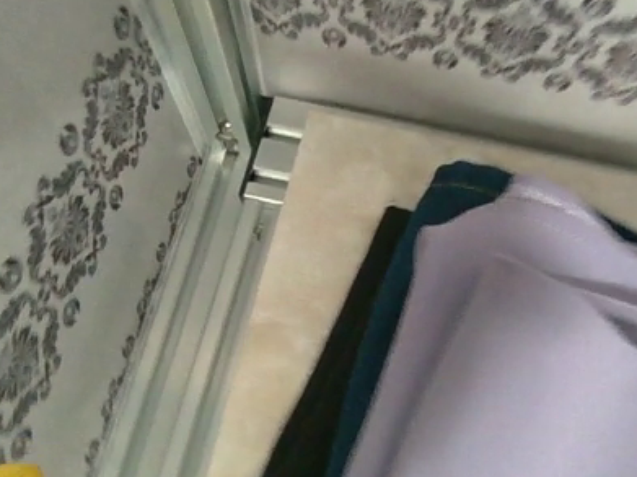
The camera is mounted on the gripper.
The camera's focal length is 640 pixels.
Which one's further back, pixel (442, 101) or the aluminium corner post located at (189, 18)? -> pixel (442, 101)
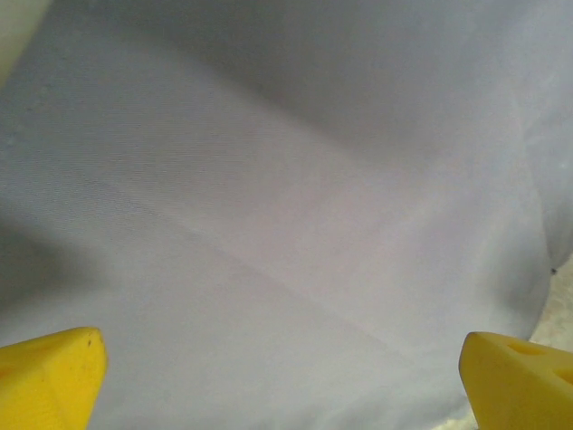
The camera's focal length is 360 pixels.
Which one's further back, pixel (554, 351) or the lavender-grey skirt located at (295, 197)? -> the lavender-grey skirt located at (295, 197)
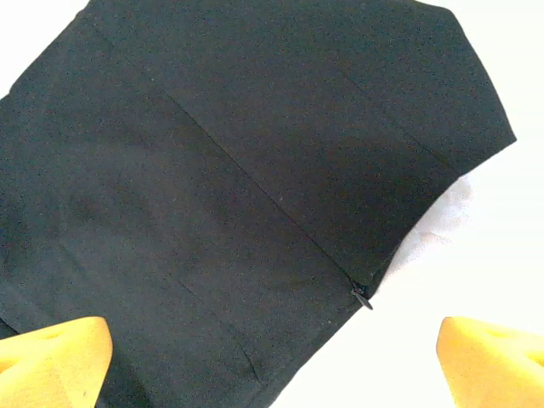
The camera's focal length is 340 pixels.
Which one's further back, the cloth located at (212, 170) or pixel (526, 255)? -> the cloth located at (212, 170)
